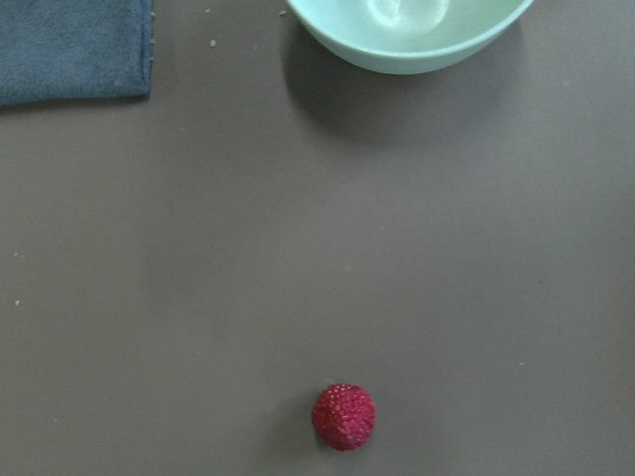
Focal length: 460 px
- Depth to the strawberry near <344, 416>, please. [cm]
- 22.6 centimeters
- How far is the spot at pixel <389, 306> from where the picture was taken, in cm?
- 25.0 centimeters
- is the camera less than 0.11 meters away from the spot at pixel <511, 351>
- no
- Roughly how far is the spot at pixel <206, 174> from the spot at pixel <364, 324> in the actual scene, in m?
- 0.126 meters
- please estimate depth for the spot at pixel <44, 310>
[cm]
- 26.9 centimeters
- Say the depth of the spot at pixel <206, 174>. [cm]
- 26.9 centimeters
